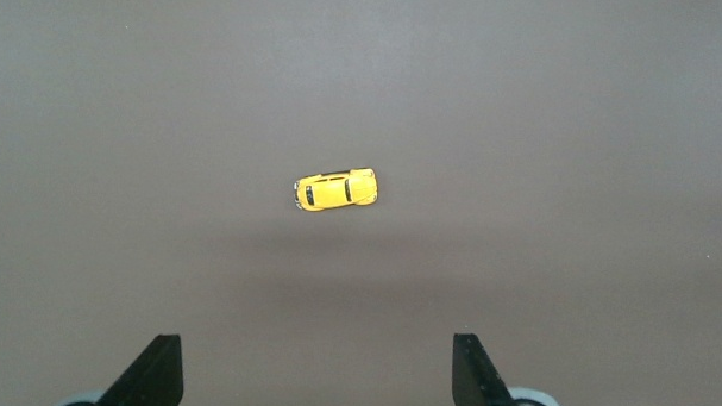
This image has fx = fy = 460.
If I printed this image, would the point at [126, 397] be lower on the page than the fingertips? yes
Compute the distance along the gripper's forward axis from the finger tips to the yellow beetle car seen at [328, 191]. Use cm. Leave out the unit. 43.0
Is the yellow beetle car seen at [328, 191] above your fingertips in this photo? yes
